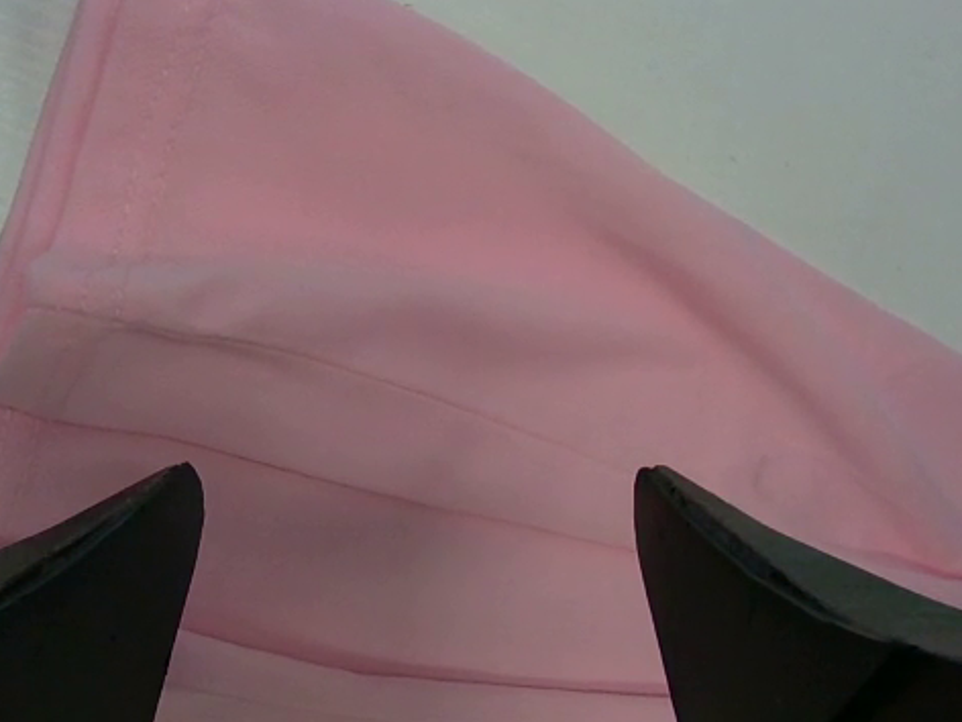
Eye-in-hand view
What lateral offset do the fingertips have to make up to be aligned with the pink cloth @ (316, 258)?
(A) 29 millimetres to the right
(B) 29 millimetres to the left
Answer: B
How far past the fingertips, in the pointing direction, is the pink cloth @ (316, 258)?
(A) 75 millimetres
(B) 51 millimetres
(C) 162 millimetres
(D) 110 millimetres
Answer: A
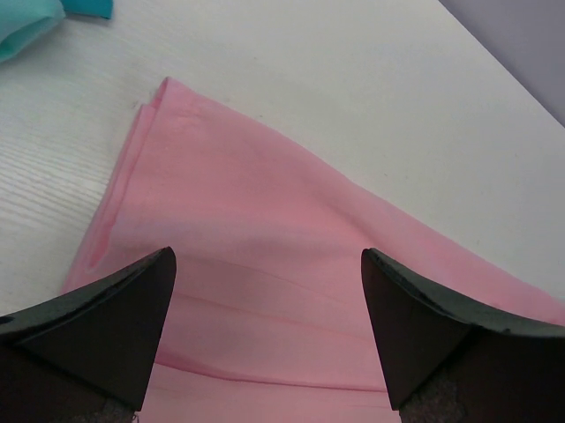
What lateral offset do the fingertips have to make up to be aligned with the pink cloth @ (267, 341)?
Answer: 4 millimetres to the left
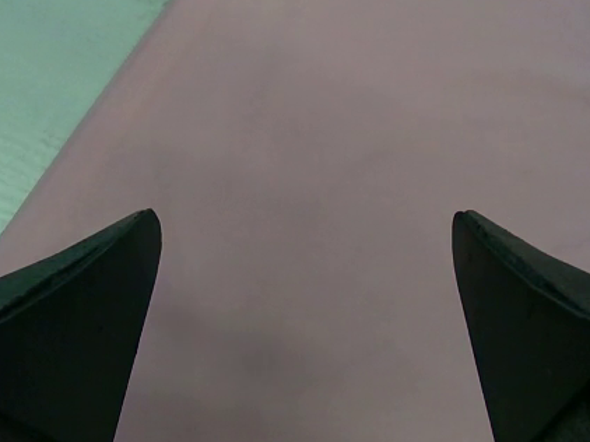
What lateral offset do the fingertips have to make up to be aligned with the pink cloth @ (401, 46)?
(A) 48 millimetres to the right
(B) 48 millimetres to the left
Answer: A
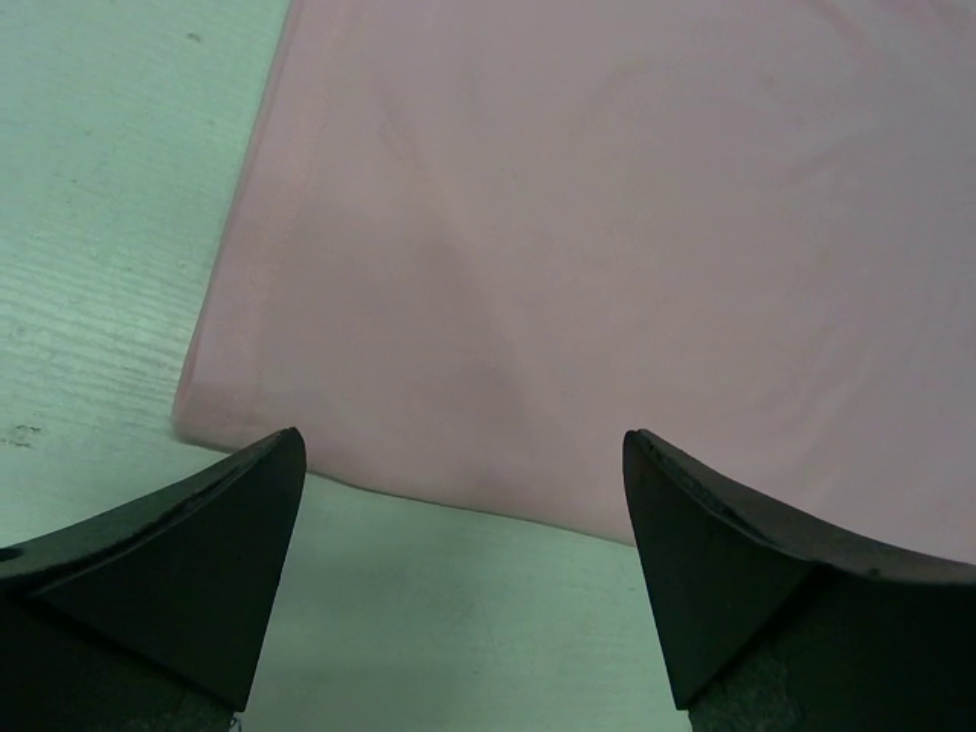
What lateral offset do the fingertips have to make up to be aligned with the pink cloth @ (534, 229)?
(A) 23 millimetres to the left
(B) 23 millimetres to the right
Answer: B
